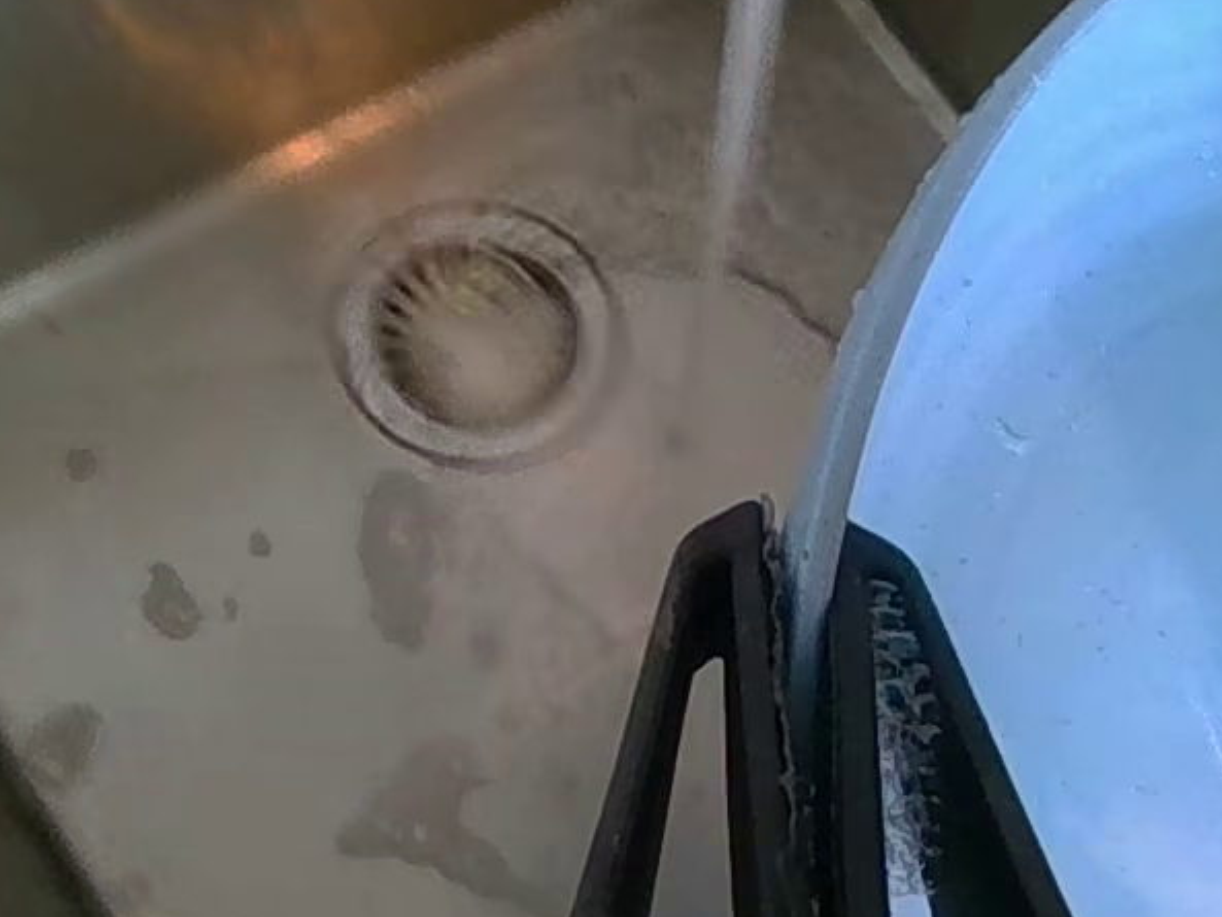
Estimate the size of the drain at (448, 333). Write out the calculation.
Physical span ~ 11.2 cm
Opposite edges: (338, 333), (611, 333)
Span in the image = 611 - 338 = 273 px
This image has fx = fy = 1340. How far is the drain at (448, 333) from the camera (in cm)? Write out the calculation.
Distance from the camera = focal length * physical span / span in the image = 1340 * 11.2 / 273 = 55.0 cm
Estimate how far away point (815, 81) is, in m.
0.596
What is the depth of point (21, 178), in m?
0.477
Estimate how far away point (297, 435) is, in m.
0.531
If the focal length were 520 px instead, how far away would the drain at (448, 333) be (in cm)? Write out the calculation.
Distance from the camera = focal length * physical span / span in the image = 520 * 11.2 / 273 = 21.3 cm
